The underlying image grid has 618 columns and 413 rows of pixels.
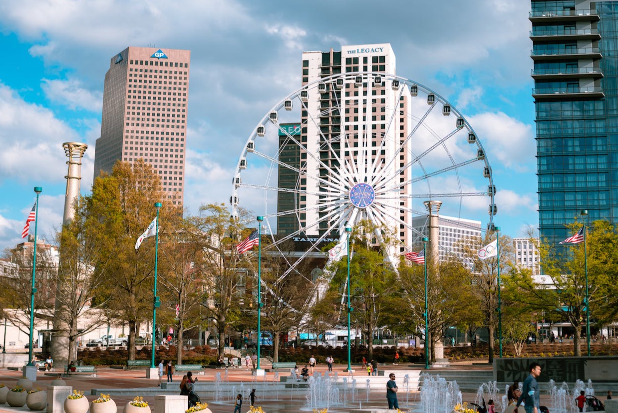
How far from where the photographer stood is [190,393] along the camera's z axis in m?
22.9

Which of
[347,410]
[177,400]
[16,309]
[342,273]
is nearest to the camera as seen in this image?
[177,400]

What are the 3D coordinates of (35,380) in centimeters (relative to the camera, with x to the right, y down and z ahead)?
(-1452, 926, 4060)

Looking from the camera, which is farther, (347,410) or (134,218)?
(134,218)

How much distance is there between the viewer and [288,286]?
63.8 meters

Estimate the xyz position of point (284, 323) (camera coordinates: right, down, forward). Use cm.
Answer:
(-195, 959, 6065)

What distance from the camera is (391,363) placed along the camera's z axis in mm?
64393

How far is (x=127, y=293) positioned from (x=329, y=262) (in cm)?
2341

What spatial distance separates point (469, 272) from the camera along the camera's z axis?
6268 cm

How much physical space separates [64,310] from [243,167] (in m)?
21.4

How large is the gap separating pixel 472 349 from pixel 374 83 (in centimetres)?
2988

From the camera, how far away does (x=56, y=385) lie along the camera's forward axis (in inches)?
1045

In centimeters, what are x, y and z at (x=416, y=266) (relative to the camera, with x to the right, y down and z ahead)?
(954, 535, 6483)

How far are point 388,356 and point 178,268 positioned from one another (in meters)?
23.5

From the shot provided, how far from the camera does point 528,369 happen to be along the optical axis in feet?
133

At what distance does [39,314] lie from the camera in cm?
5342

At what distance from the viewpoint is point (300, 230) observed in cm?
7055

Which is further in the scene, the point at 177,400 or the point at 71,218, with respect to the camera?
the point at 71,218

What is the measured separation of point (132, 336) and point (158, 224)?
870 cm

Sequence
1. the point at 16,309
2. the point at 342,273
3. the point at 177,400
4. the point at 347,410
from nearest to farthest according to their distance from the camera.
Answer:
1. the point at 177,400
2. the point at 347,410
3. the point at 16,309
4. the point at 342,273

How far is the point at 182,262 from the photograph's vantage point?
5518cm

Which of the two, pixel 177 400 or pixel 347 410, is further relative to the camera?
pixel 347 410

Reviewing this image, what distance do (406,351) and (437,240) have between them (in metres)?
11.9
